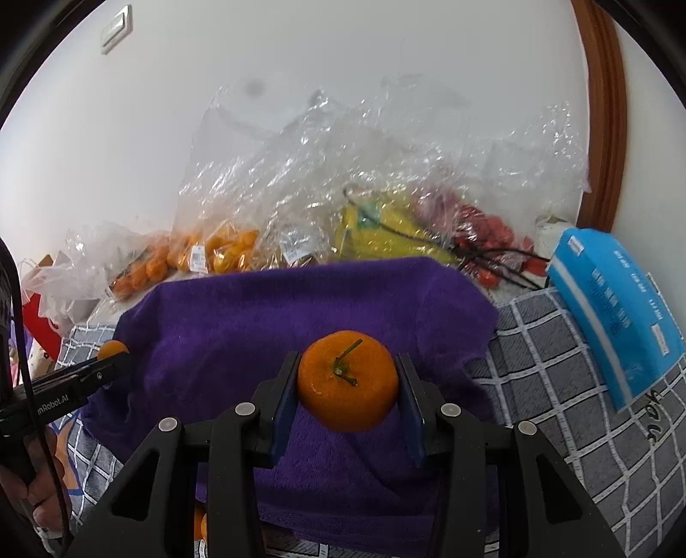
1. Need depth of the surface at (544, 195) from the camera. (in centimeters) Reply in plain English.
From where the picture was taken, the surface at (544, 195) is about 27.0 cm away.
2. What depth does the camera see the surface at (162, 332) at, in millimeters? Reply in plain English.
The distance between the lens and the surface at (162, 332) is 255 mm.
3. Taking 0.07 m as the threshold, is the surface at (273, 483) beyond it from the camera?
yes
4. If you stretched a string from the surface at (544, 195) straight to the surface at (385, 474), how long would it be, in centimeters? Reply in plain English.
The direct distance between the surface at (544, 195) and the surface at (385, 474) works out to 37.2 cm.
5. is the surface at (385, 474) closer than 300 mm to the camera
yes
